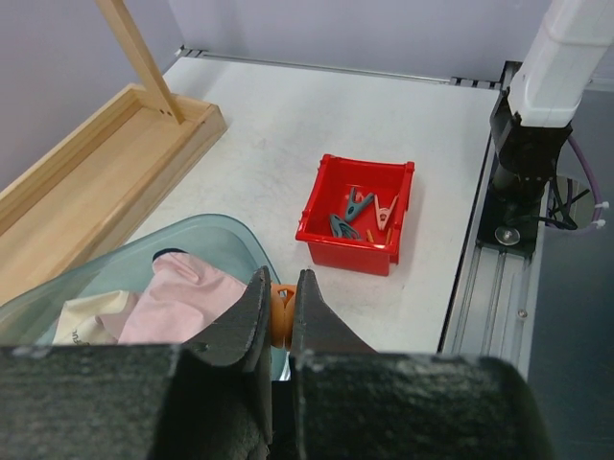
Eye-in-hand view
1. Work out how far the spot at (282, 206) is from the camera's viewpoint. Measure in cm. Answer in a sentence.
The depth at the spot at (282, 206) is 57.8 cm.
2. For this image, determine the depth of the spot at (311, 118). Measure in cm. Answer in a sentence.
In this image, the depth of the spot at (311, 118) is roughly 68.4 cm.
3. Quick one: depth of the spot at (45, 84) in cm? Answer in a sentence.
The spot at (45, 84) is at a depth of 66.3 cm.
4. Tell me if the spot at (131, 161) is beyond 30 cm from the camera. (Y/N)
Y
5. quick q: the spot at (508, 122) farther from cam than the spot at (360, 173)? (Y/N)
N
6. How far is the spot at (45, 84) away from the spot at (531, 81) in cm? Answer in a sentence.
The Euclidean distance from the spot at (45, 84) to the spot at (531, 81) measures 75.4 cm.
7. how far apart the spot at (282, 206) and the spot at (131, 161)
Measure in cm. Answer in a sentence.
The vector from the spot at (282, 206) to the spot at (131, 161) has a length of 31.5 cm.
8. Find the distance between the spot at (531, 81) and the camera. Measure in cm. Answer in a sentence.
In this image, the depth of the spot at (531, 81) is roughly 36.6 cm.
